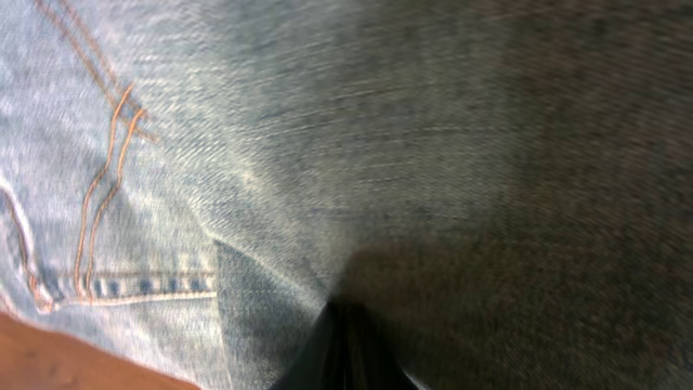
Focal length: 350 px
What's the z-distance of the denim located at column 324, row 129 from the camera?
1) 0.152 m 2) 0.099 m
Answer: 2)
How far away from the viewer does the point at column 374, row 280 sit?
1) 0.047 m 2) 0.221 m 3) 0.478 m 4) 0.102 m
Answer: 4)
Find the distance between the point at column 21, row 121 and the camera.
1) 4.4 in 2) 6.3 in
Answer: 2)
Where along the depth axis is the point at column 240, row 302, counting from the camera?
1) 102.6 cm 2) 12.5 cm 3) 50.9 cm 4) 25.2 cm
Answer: 2)
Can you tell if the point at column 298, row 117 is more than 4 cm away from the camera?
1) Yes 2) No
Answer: 1)
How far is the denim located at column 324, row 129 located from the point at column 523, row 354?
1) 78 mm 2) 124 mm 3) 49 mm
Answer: 1)
